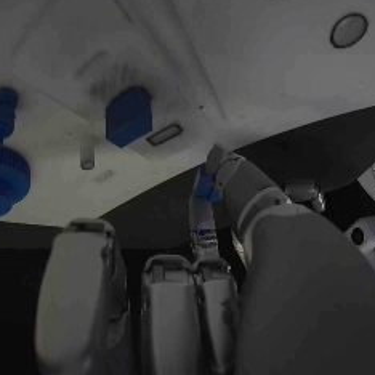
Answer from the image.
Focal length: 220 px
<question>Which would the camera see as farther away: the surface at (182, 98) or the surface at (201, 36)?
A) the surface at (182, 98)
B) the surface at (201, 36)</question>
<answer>A) the surface at (182, 98)</answer>
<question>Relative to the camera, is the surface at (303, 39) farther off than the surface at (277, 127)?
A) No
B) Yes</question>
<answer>A) No</answer>
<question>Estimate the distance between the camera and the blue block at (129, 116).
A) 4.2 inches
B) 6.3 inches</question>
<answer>A) 4.2 inches</answer>
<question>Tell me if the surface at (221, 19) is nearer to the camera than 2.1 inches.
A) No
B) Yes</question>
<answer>A) No</answer>
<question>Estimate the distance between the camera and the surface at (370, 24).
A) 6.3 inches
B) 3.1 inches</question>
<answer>B) 3.1 inches</answer>
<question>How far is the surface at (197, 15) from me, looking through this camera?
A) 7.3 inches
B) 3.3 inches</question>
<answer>B) 3.3 inches</answer>
